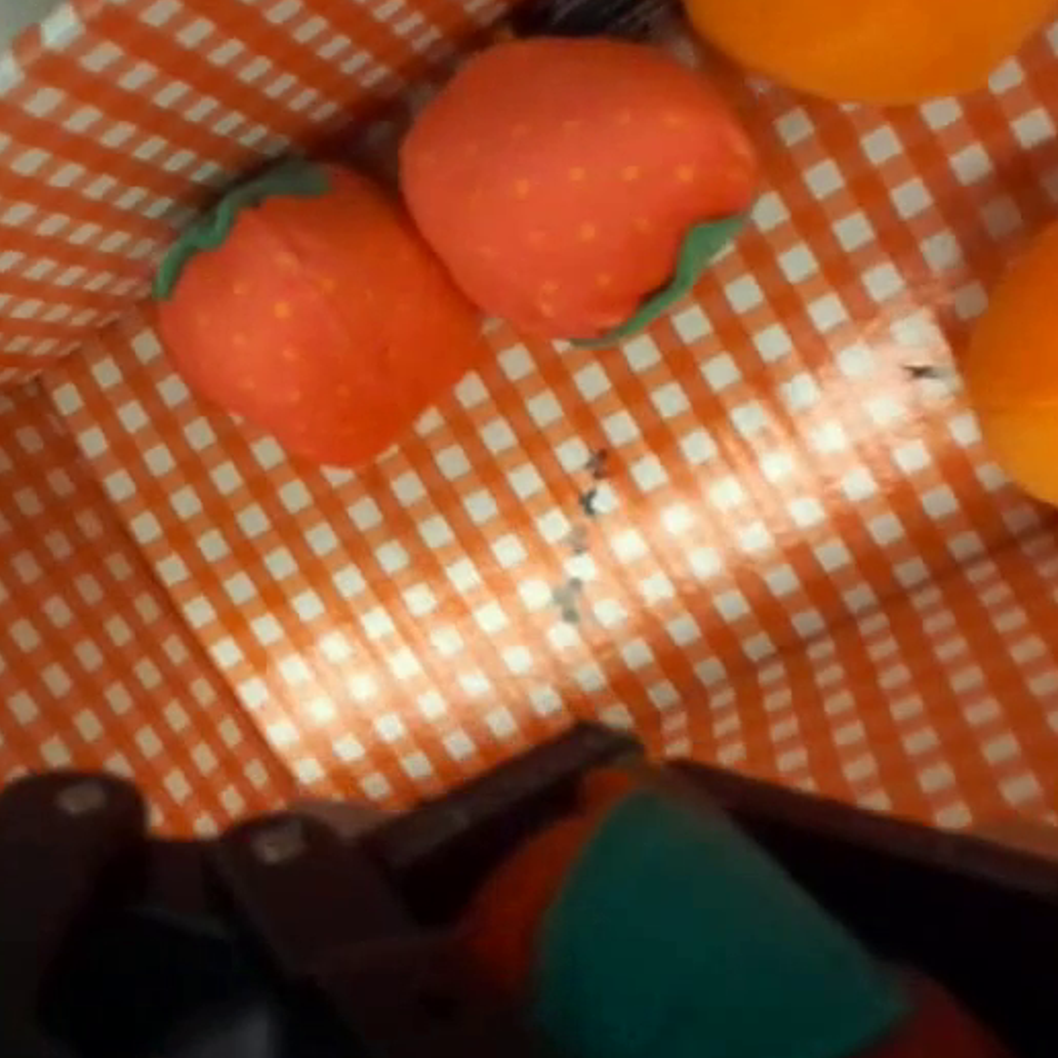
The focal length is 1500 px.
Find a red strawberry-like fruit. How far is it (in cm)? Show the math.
Pixel: (577, 156)
Opposite edges: (457, 74), (697, 280)
Apparent span = sqrt((697 - 457)^2 + (280 - 74)^2) = 316 px
Actual span ≈ 5.0 cm
Distance from the camera = focal length * actual span / apparent span = 1500 * 5.0 / 316 = 23.7 cm
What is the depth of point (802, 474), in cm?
28.4
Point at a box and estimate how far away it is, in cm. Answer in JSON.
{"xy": [704, 546], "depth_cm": 29.4}
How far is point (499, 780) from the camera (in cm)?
13.5
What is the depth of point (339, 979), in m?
0.100
